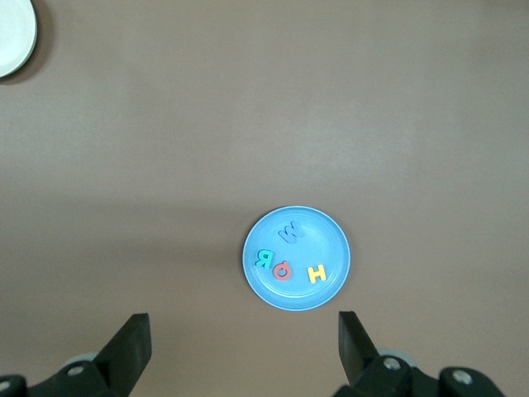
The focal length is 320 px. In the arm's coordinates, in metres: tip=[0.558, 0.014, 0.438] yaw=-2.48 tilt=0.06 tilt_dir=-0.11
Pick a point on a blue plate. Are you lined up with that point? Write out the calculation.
Blue plate: pixel (326, 241)
Where the gripper would land: (267, 215)
Offset right in the picture ~ 0.107 m
Offset up in the picture ~ -0.052 m
Picture right, in the arm's axes = (cos(yaw), sin(yaw)) = (cos(-2.48), sin(-2.48)) = (-0.789, -0.614)
Picture up, in the arm's axes = (-sin(yaw), cos(yaw)) = (0.614, -0.789)
Move = offset right * picture right + offset up * picture up = 0.107 * (-0.789, -0.614) + (-0.052) * (0.614, -0.789) = (-0.116, -0.025) m
Target = tip + move = (0.558, 0.014) + (-0.116, -0.025) = (0.442, -0.011) m
Distance to move = sqrt((-0.116)**2 + (-0.025)**2) = 0.119 m
Lined up (within 0.02 m)? 0.119 >= 0.02, so no
